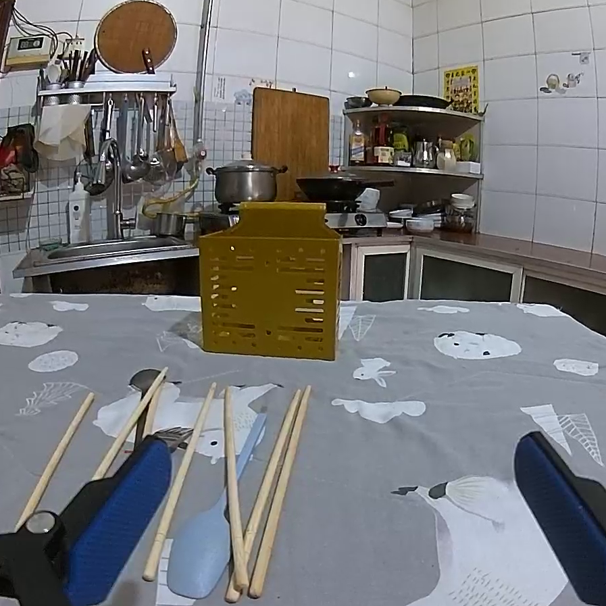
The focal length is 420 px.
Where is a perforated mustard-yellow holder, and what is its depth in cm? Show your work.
Position in the image: (269, 273)
Edge pixels: (200, 274), (339, 282)
Apparent size = √((339 − 200)² + (282 − 274)²) = 139 px
Physical size ≈ 15.2 cm
Depth = focal length × physical size ÷ apparent size = 420 × 15.2 ÷ 139 = 45.9 cm
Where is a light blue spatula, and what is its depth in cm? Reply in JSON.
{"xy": [202, 542], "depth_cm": 19.0}
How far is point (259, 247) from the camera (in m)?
0.42
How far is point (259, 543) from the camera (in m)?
0.20
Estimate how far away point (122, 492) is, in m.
0.08
